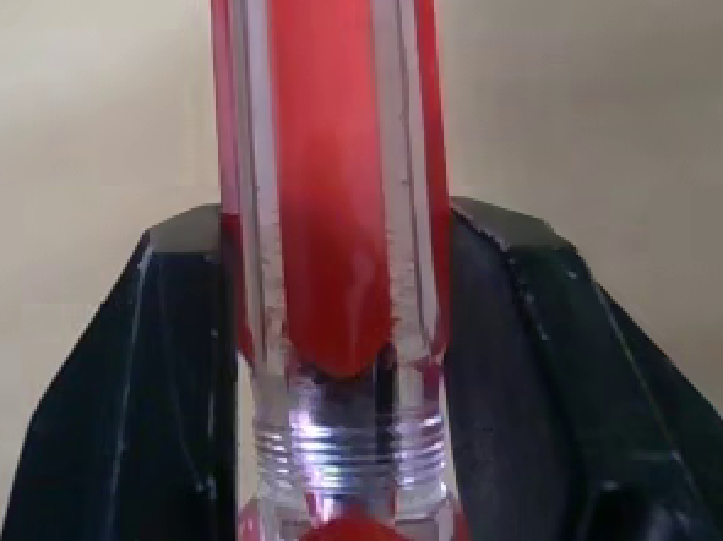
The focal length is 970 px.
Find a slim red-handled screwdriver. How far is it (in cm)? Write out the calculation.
Location: (322, 148)
Edge pixels: (218, 177), (443, 163)
Span in the image = sqrt((443 - 218)^2 + (177 - 163)^2) = 225 px
Physical span ≈ 2.2 cm
Depth = focal length * physical span / span in the image = 970 * 2.2 / 225 = 9.5 cm
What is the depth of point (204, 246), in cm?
9.0
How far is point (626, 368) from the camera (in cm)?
7.0
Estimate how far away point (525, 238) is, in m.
0.088
